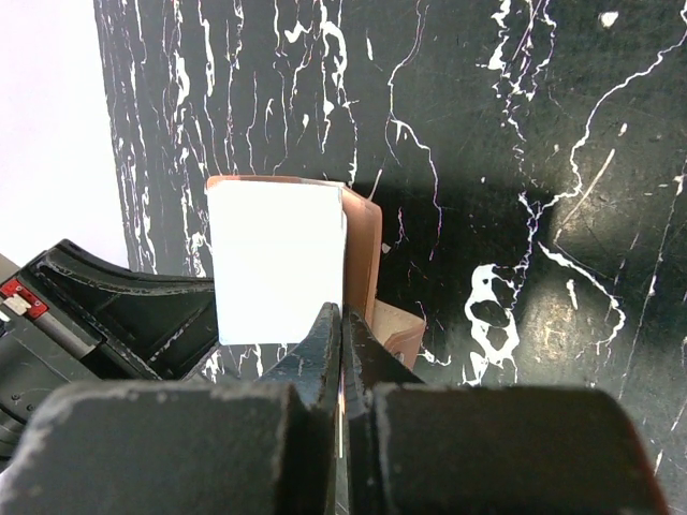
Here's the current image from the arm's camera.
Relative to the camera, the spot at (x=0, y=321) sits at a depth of 0.193 m.
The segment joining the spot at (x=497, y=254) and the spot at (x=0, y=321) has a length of 0.225 m.
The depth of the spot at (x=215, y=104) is 0.317 m.
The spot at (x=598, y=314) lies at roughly 0.145 m from the camera.
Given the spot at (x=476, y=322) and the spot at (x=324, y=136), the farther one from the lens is the spot at (x=324, y=136).
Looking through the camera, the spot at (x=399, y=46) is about 0.185 m away.
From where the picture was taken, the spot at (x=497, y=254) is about 0.169 m away.
